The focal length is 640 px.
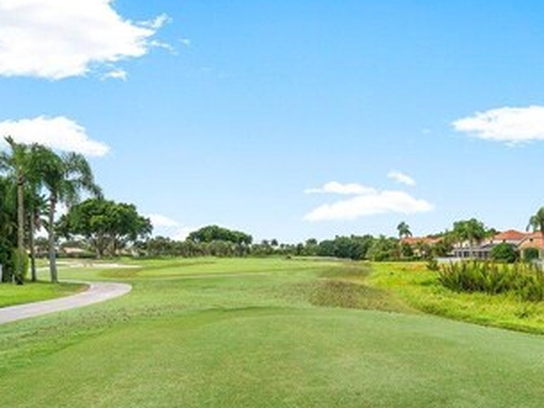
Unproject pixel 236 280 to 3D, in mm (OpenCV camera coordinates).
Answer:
(-2186, 4902, 40307)

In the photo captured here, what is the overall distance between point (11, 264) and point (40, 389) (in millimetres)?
42159

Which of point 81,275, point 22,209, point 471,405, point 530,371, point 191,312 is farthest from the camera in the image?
point 81,275

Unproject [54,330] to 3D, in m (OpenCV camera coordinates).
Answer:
(-5.48, 3.26, 16.56)

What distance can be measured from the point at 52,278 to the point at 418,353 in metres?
38.0

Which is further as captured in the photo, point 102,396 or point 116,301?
point 116,301

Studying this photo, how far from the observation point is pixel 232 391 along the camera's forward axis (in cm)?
791

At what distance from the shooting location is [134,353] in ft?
36.8

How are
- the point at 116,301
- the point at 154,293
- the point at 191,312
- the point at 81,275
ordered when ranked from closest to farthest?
the point at 191,312, the point at 116,301, the point at 154,293, the point at 81,275

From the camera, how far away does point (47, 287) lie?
37338mm

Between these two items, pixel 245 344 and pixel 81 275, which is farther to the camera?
pixel 81 275

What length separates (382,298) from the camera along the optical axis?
34069 millimetres

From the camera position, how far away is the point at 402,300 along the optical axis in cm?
3369

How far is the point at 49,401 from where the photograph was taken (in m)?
7.82

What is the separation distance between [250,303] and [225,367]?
15.9 meters

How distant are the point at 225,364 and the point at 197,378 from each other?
104 cm

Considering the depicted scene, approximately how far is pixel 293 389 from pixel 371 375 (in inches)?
54.6

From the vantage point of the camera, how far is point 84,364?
10409 mm

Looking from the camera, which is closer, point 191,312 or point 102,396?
point 102,396

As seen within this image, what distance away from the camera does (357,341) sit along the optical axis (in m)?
12.1

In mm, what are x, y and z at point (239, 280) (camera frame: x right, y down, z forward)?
(-1961, 4898, 40255)

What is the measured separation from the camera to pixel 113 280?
48.8 m

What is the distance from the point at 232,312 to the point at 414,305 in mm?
14694
